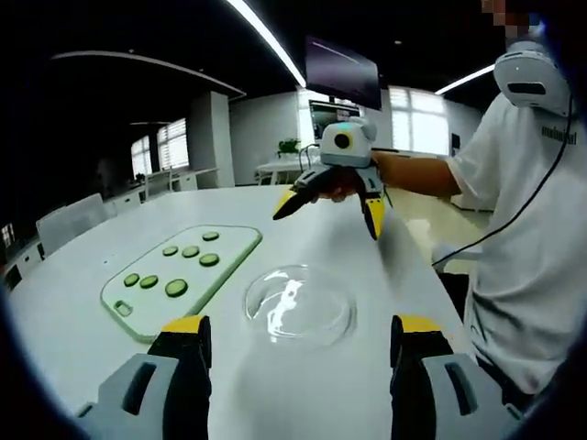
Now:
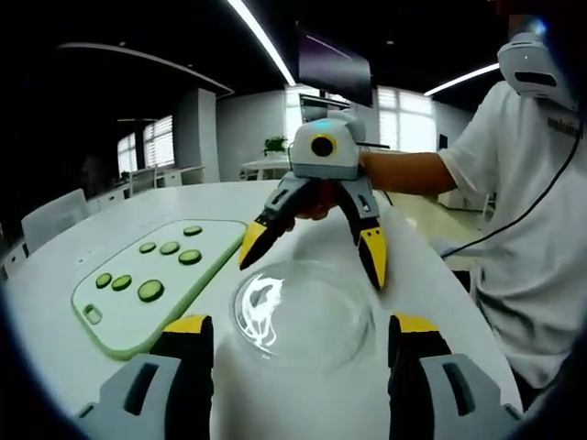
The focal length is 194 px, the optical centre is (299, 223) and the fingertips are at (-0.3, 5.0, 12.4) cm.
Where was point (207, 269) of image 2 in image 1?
[225, 270]
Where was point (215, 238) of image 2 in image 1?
[231, 243]
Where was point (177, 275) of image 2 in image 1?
[199, 275]
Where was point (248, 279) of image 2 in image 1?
[258, 278]
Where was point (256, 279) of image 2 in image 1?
[265, 278]
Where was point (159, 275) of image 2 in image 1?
[183, 275]
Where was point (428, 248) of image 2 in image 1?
[421, 253]
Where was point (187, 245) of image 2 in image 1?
[206, 249]
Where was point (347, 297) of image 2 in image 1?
[340, 299]
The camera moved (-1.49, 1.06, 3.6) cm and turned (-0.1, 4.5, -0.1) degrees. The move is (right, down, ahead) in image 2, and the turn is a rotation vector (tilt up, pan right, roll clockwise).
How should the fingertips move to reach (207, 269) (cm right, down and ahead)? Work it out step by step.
Match in image 1: (225, 270)
Lens distortion: small
Corrected for the turn = (225, 270) rotated by (0.1, -4.5, 0.1) degrees = (207, 271)
Shift in y = 271 − 269 = 2 px, too small to triangulate
Depth ≈ 19.1 cm
Right of the camera ≈ -10.0 cm
Down from the camera ≈ 5.1 cm
From the fingertips = (right, down, depth) − fingertips = (-10.0, 5.1, 19.1) − (-0.3, 5.0, 12.4) = (-9.7, 0.1, 6.7) cm
Between the fingers? no
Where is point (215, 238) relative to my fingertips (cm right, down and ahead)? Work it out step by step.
Match in image 1: (231, 243)
Lens distortion: small
Corrected for the turn = (231, 243) rotated by (0.1, -4.5, 0.1) degrees = (213, 243)
Shift in y = 243 − 238 = 5 px, too small to triangulate
Depth ≈ 26.4 cm
Right of the camera ≈ -12.1 cm
Down from the camera ≈ 2.3 cm
From the fingertips = (right, down, depth) − fingertips = (-12.1, 2.3, 26.4) − (-0.3, 5.0, 12.4) = (-11.8, -2.7, 14.0) cm
Between the fingers? no
